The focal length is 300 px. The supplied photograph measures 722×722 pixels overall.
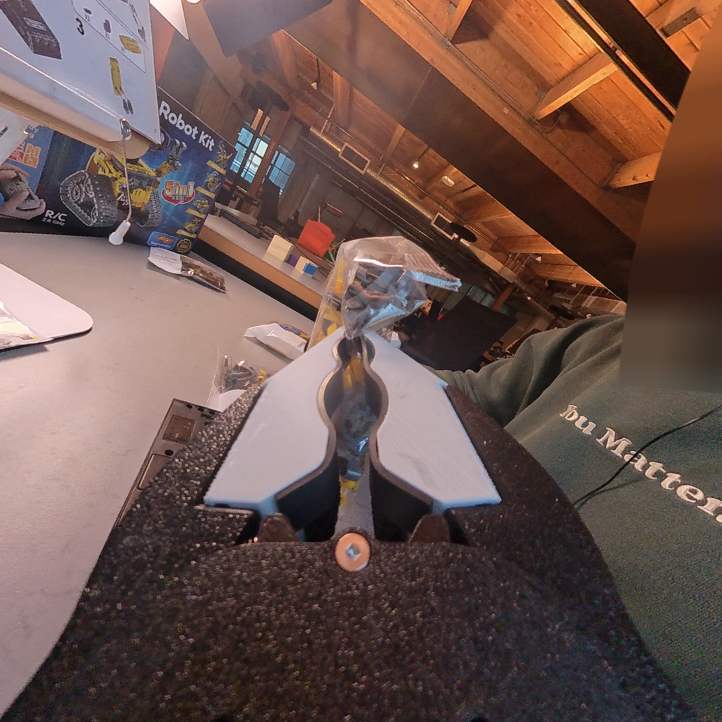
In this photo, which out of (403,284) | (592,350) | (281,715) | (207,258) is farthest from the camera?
(207,258)

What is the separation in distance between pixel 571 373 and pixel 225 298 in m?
0.521

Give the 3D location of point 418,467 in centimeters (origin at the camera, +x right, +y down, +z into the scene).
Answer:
(1.4, 2.5, 7.2)

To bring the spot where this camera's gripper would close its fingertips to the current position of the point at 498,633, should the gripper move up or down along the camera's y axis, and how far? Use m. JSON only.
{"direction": "down", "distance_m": 0.053}

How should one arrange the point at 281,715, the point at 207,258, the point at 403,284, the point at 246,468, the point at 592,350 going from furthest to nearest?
the point at 207,258
the point at 592,350
the point at 403,284
the point at 246,468
the point at 281,715

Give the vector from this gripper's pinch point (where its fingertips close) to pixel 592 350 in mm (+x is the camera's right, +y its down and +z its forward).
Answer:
(261, 2, 188)

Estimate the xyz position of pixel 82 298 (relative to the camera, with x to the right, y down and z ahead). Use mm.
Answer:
(-280, -63, 304)

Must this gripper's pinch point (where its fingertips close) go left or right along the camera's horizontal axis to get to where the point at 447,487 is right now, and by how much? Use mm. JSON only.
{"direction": "right", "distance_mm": 19}

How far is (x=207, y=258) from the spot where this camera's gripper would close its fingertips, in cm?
65.9

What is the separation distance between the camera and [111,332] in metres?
0.285

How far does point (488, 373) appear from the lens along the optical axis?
477 mm

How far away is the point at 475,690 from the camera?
0.039 meters

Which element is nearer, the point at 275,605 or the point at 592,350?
the point at 275,605

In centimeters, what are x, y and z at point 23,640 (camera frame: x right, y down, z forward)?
(-12.3, 10.2, 11.1)

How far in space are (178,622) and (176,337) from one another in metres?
0.351

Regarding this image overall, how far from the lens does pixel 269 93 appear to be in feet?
12.946

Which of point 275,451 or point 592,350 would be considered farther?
point 592,350

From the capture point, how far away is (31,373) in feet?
0.665

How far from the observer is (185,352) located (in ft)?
1.064

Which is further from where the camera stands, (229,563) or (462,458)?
(462,458)

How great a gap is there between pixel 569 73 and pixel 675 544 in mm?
4461

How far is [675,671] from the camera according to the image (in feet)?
0.540

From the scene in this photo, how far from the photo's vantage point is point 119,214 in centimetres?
45.6

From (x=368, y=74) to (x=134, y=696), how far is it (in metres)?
4.653

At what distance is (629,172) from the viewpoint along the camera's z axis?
3.348 m

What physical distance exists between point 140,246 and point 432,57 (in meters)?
4.149

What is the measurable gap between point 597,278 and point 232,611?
5.441m
